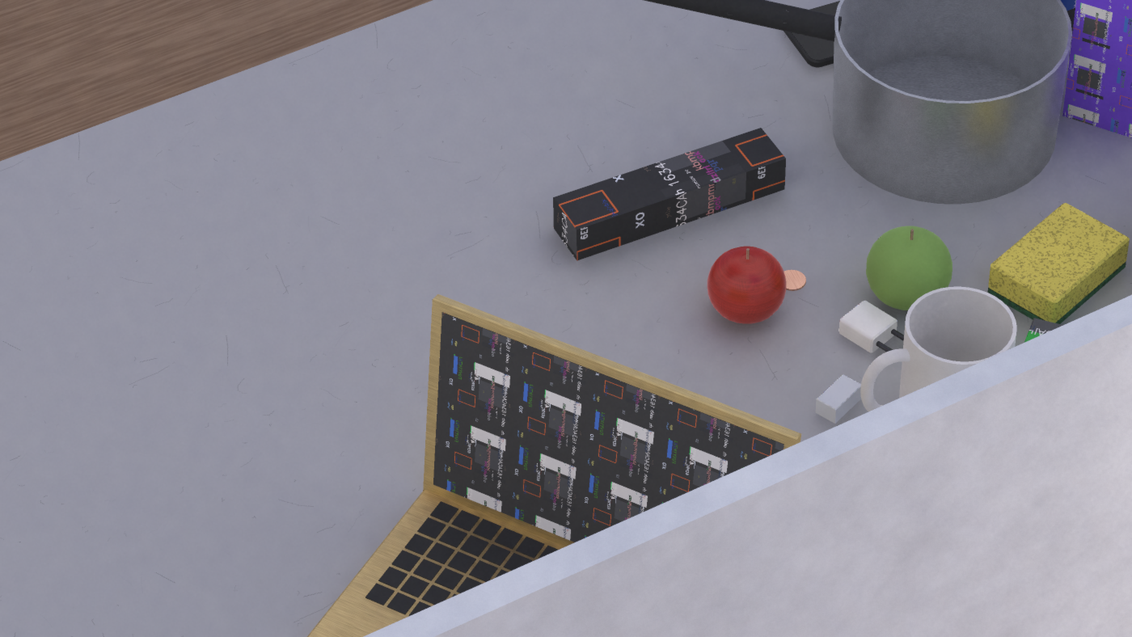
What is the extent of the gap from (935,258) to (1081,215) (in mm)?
150

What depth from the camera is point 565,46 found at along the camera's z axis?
298.7 centimetres

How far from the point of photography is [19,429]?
2656 mm

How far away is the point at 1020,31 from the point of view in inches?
114.59

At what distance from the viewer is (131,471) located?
262.2cm

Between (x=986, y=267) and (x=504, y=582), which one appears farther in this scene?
(x=986, y=267)

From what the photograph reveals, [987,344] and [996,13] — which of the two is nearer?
[987,344]

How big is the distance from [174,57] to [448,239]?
57.19 inches

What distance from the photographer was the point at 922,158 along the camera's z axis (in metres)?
2.799

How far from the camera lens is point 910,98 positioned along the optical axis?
2.757 metres

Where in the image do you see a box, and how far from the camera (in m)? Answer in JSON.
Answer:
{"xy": [669, 193], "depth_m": 2.791}

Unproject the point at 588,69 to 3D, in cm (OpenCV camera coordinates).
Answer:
(2.0, -22.1, 296.4)

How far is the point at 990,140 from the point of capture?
2.784 meters

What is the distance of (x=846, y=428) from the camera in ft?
6.375

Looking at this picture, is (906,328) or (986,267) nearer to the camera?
(906,328)

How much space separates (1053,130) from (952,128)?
11.9cm

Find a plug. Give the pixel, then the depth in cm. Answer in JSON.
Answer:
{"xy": [869, 327], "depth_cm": 270.1}

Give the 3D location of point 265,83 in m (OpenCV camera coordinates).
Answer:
(-0.266, -0.208, 2.956)

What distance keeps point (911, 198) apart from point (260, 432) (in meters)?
0.599
